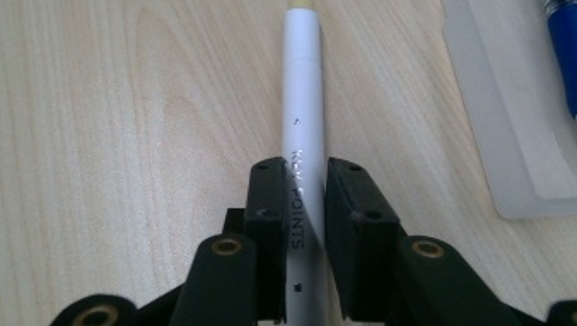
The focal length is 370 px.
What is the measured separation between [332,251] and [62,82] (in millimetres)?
116

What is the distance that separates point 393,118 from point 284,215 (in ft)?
0.228

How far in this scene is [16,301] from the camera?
0.345ft

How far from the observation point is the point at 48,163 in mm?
121

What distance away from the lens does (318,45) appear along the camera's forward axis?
12.7cm

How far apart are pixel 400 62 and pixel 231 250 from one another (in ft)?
0.324

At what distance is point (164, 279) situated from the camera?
0.354 ft

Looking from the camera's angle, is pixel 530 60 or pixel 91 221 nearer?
pixel 91 221

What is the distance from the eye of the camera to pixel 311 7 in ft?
0.429

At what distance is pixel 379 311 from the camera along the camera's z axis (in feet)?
0.241

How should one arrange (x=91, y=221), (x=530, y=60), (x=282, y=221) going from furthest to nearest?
(x=530, y=60), (x=91, y=221), (x=282, y=221)

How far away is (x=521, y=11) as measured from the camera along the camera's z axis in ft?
0.468

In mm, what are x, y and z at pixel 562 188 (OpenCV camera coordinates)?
(84, 8, 118)

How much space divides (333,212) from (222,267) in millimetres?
31

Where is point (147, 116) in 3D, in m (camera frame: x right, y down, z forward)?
(-0.049, -0.016, 0.127)

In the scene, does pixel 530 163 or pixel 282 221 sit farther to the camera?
pixel 530 163

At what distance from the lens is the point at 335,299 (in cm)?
8.9
